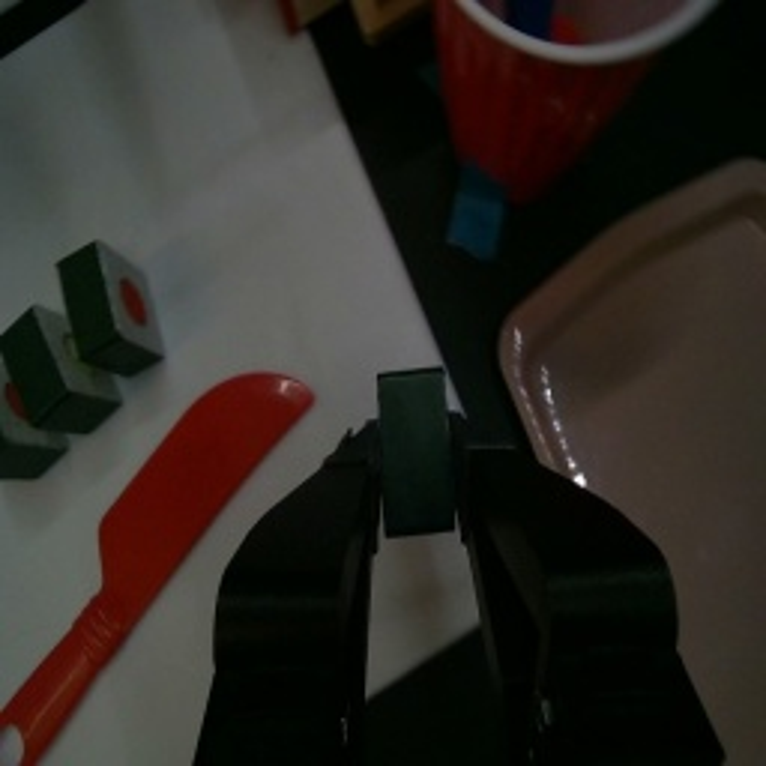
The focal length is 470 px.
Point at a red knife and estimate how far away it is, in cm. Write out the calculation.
Position in the image: (228, 432)
Edge pixels: (99, 527), (165, 578)
Span in the image = sqrt((165 - 99)^2 + (578 - 527)^2) = 83 px
True span: about 3.9 cm
Distance from the camera = focal length * true span / span in the image = 470 * 3.9 / 83 = 22.1 cm
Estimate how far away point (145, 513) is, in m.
0.226
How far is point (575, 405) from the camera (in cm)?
21.8
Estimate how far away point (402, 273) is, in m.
0.229
